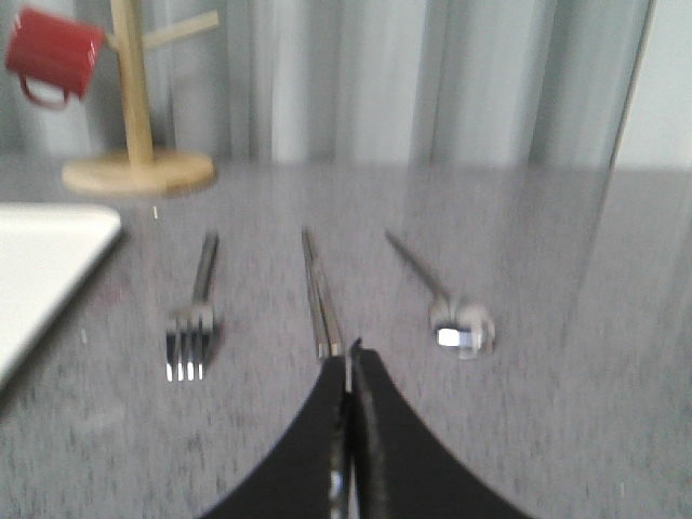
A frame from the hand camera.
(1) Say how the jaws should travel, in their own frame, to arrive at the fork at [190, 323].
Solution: Move the gripper 8.6 cm left, 6.9 cm down and 15.6 cm forward.
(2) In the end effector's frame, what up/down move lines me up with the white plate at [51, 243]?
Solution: Move 6.6 cm down.
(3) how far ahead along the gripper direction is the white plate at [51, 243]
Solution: Still 27.2 cm.
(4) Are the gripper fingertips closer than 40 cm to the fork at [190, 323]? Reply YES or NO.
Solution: YES
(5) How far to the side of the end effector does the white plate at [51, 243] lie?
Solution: About 22.0 cm left, I think.
